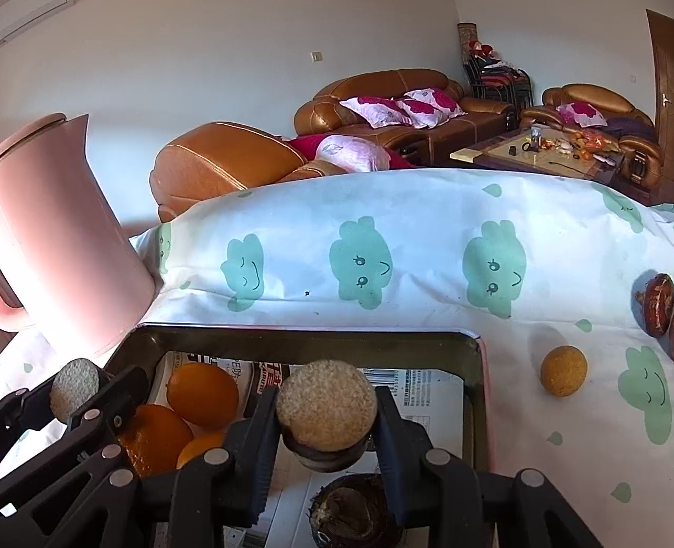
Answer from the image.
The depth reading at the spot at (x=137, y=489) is 5.4 centimeters.
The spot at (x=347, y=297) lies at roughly 22.2 centimeters from the camera.
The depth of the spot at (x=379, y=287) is 21.7 centimeters.
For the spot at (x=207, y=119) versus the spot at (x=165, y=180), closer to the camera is the spot at (x=165, y=180).
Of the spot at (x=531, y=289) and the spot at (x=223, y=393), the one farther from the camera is the spot at (x=531, y=289).
